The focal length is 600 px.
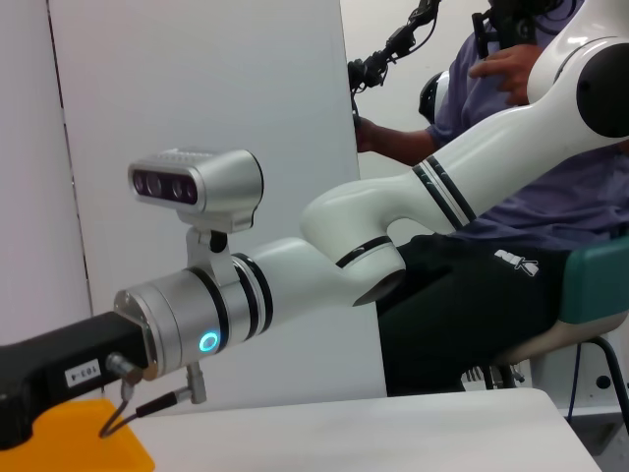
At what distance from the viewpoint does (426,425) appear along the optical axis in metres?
0.684

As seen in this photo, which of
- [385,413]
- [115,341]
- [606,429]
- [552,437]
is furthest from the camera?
[606,429]

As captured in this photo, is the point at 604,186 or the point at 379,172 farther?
the point at 379,172

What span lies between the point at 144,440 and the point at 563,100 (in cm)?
62.0

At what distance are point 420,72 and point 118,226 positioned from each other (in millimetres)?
1642

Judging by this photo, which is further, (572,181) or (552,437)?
(572,181)

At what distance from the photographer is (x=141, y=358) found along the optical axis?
41.1 cm

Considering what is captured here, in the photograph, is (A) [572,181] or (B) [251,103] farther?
(A) [572,181]

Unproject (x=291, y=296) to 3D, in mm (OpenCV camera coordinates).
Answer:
(-13, 47, 484)

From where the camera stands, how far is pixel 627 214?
43.35 inches

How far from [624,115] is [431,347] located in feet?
1.840

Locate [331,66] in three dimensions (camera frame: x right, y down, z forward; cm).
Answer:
(3.2, -22.6, 79.0)

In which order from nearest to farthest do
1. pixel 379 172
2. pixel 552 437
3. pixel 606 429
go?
1. pixel 552 437
2. pixel 606 429
3. pixel 379 172

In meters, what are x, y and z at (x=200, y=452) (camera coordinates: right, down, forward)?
(-0.123, 0.248, 0.695)

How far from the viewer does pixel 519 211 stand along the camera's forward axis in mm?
1105

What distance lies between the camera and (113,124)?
831 mm

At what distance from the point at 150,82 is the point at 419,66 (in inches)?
62.24

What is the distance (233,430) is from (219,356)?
0.378 ft

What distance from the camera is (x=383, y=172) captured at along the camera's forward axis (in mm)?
2141

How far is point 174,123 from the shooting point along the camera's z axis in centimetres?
82.1

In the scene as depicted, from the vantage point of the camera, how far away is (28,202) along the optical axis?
746 mm

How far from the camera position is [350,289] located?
534 millimetres

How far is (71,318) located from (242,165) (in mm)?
505
